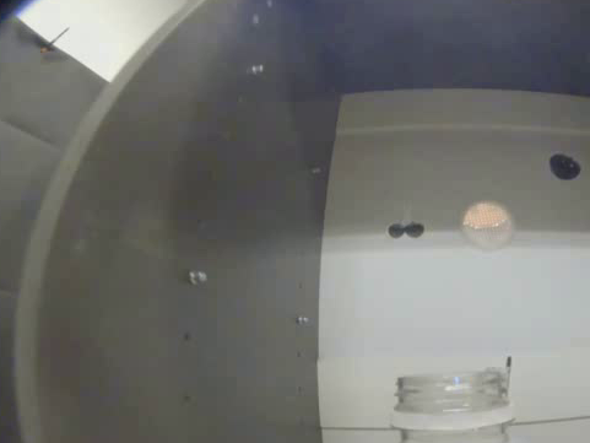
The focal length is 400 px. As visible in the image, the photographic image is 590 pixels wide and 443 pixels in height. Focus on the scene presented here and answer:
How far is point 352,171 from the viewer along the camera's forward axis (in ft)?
1.36

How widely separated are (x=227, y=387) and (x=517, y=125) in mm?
397

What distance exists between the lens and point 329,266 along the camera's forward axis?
37.5 centimetres

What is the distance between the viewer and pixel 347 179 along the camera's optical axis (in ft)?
1.35

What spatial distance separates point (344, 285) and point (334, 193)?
4.41 inches

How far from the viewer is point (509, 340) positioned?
285 mm

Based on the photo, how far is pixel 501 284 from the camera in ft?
1.02

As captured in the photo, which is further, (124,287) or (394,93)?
(394,93)

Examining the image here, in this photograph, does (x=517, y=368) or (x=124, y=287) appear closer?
(x=124, y=287)

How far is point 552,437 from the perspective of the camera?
0.23 m

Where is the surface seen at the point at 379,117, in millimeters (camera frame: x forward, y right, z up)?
(437, 87, 139)

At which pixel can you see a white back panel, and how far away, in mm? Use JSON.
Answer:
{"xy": [490, 295], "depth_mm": 310}

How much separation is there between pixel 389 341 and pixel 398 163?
0.21 metres

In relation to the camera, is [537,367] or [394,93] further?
[394,93]

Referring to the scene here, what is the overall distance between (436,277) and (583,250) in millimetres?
148

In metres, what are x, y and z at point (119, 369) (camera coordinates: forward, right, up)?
(0.124, -0.068, -0.052)

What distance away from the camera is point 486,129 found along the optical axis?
15.17 inches

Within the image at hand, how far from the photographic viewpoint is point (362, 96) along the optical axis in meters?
0.46
